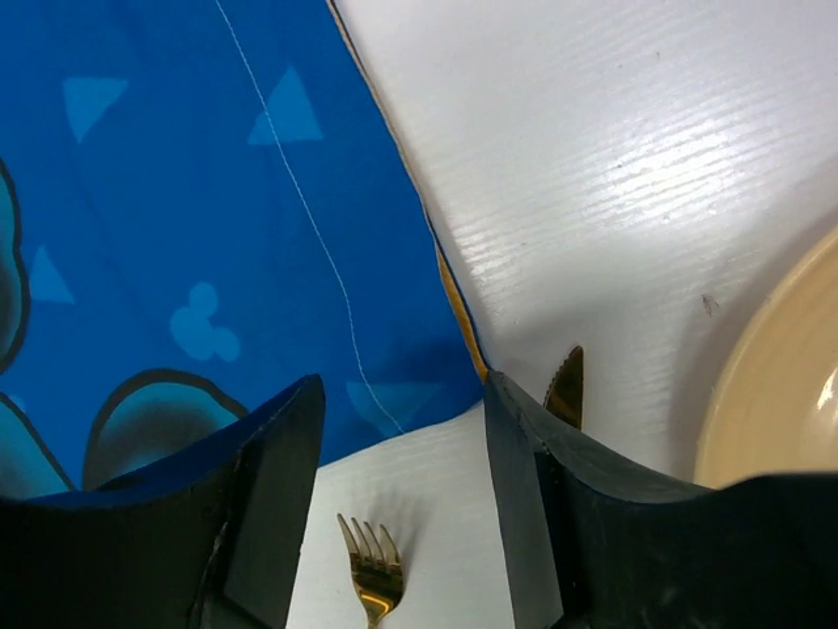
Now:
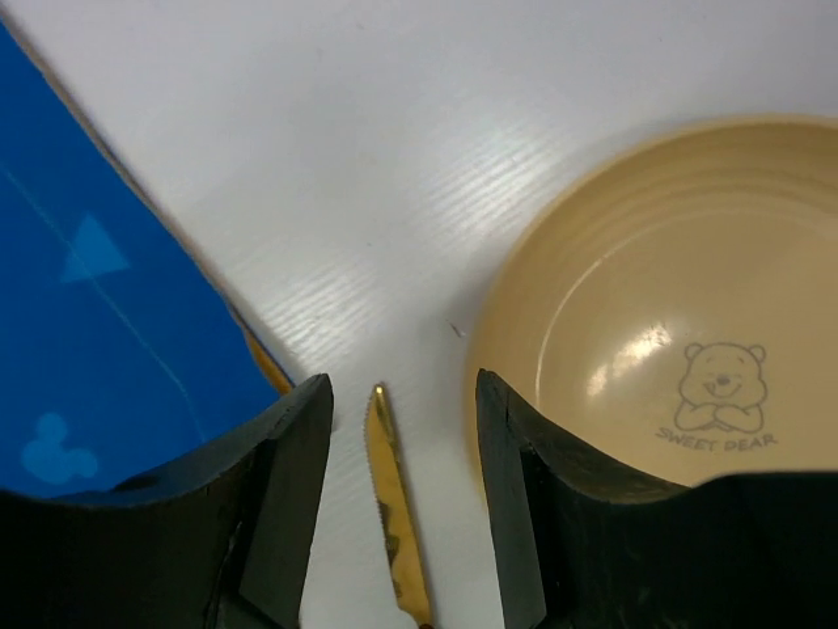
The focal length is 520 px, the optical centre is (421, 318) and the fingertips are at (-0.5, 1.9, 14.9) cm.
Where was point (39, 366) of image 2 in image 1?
[205, 231]
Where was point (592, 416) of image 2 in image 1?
out of view
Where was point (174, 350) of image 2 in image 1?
[348, 247]
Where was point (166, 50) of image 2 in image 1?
out of view
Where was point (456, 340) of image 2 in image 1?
[701, 316]
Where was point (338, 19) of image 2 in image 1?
out of view
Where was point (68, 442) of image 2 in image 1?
[216, 318]
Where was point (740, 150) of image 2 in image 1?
out of view
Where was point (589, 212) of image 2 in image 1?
out of view
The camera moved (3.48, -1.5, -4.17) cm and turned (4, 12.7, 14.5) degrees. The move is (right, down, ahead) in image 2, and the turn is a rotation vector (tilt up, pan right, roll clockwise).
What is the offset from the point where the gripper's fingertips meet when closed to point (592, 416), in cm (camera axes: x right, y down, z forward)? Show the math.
In image 1: out of view, so can't triangulate
Depth by eye ≈ 21.3 cm
Right of the camera = (x − centre x) × depth / focal length = (592 − 421) × 21.3 / 520 = 7.0 cm
Down from the camera = (y − centre y) × depth / focal length = (416 − 318) × 21.3 / 520 = 4.0 cm
From the fingertips = (right, down, depth) − fingertips = (7.0, 4.0, 21.3) − (-0.5, 1.9, 14.9) = (7.5, 2.1, 6.4) cm
Would closing now pinch that exact spot? no
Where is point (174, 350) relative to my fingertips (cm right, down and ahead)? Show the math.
In image 1: (348, 247)
Lens distortion: small
Without the rotation = (348, 247) rotated by (-4, -12.7, -14.5) degrees = (215, 317)
Shift in x = 215 − 174 = 41 px
Pixels from centre = 215 − 421 = -206 px
Depth = (focal length × move right − pixels from centre × move ahead) / shift = (520 × 3.48 − (-206) × (-4.17)) / 41 = (1809.6 − 859.02) / 41 = 950.58 / 41 = 23.2 cm
Right of the camera = (x − centre x) × depth / focal length = (174 − 421) × 23.2 / 520 = -11.0 cm
Down from the camera = (y − centre y) × depth / focal length = (350 − 318) × 23.2 / 520 = 1.4 cm
From the fingertips = (right, down, depth) − fingertips = (-11.0, 1.4, 23.2) − (-0.5, 1.9, 14.9) = (-10.5, -0.5, 8.3) cm
Would closing now pinch that exact spot? no
